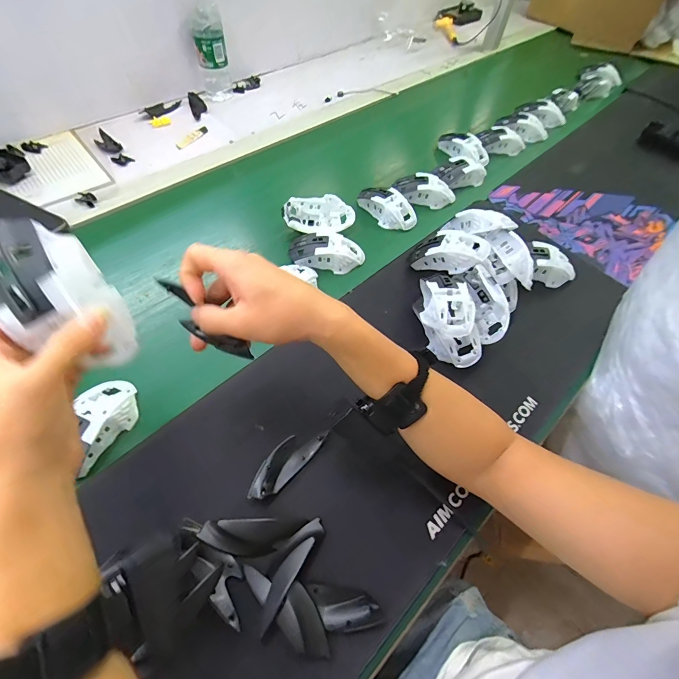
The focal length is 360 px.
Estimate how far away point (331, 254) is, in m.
0.531
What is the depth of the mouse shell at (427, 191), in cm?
65.0
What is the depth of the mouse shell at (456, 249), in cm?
51.9
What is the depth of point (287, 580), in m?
0.318
